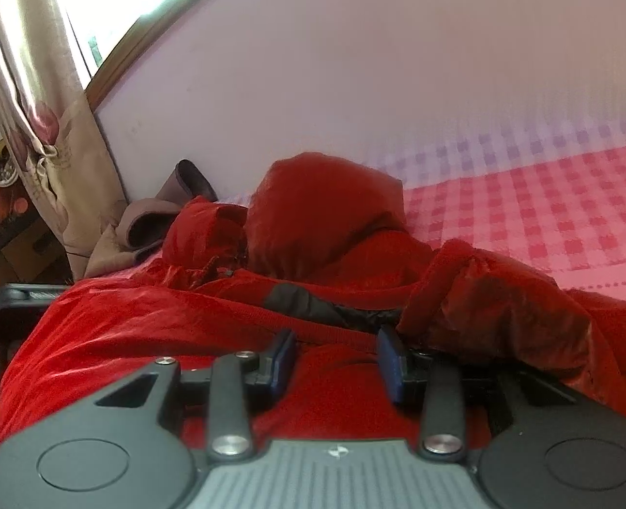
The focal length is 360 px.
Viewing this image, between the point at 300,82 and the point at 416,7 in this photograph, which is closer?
the point at 416,7

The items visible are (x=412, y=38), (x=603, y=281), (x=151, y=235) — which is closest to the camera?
(x=603, y=281)

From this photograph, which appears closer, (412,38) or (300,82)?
(412,38)

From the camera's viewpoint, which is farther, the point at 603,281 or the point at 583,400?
the point at 603,281

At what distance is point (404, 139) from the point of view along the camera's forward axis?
0.391 metres

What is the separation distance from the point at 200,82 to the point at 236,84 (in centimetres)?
8.2

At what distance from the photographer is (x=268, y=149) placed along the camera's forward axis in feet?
1.682

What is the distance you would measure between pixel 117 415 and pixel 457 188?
0.338 meters

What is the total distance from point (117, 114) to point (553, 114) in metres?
0.812

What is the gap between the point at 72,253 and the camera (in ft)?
2.578

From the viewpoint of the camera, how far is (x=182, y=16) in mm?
450

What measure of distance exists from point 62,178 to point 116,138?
204 millimetres

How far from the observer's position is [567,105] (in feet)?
0.868

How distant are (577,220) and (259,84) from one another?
0.420 m

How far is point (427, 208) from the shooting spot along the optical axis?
32.4cm

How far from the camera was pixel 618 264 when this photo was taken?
0.156 meters

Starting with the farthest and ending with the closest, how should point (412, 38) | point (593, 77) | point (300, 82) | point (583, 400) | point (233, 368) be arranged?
point (300, 82) > point (412, 38) > point (593, 77) > point (233, 368) > point (583, 400)

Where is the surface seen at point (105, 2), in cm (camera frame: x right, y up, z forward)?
(-47.8, 55.4, 55.3)

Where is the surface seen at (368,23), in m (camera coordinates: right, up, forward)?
(0.056, 0.254, 0.334)

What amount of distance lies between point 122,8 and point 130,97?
203 mm

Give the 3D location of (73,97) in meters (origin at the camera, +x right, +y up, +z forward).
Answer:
(-0.618, 0.393, 0.701)

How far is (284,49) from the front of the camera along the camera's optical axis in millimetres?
406

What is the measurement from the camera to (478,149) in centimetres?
34.1
